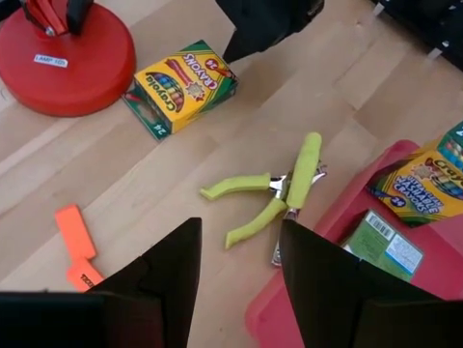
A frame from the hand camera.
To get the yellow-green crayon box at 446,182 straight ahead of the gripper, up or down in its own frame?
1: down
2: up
1
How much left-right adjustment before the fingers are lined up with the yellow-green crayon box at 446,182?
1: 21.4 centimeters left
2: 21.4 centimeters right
2
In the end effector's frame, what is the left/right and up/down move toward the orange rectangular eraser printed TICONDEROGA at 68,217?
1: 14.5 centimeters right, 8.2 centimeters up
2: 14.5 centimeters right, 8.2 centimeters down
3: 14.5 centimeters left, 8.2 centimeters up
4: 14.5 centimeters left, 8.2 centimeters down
4
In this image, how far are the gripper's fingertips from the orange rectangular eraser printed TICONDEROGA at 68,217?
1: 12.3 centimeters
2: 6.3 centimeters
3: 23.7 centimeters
3
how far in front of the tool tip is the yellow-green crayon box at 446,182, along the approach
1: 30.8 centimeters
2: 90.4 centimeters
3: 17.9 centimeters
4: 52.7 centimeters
3
